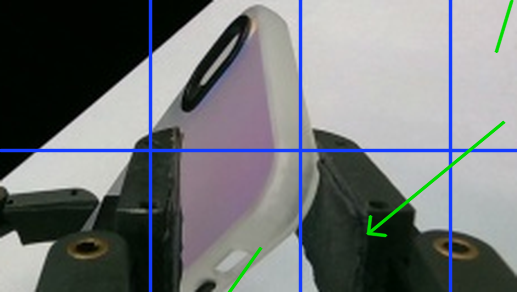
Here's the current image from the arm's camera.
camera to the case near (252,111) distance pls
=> The depth is 10.9 centimeters.
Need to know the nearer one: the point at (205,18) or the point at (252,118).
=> The point at (252,118).
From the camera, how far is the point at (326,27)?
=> Estimated at 42.6 centimeters.
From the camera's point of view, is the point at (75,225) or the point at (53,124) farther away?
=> Probably the point at (53,124).
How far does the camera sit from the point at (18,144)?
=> Close to 101.1 centimeters.
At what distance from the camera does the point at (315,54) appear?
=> About 40.2 centimeters from the camera.
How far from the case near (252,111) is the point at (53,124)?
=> I'd say 105.5 centimeters.
